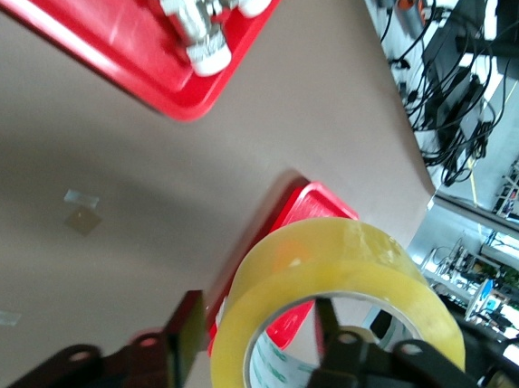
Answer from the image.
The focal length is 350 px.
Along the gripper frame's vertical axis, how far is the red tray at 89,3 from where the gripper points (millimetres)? 191 millimetres up.
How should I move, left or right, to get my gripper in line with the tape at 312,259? Right.
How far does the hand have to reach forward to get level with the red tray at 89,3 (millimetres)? Approximately 136 millimetres.
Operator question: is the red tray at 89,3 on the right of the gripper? No.
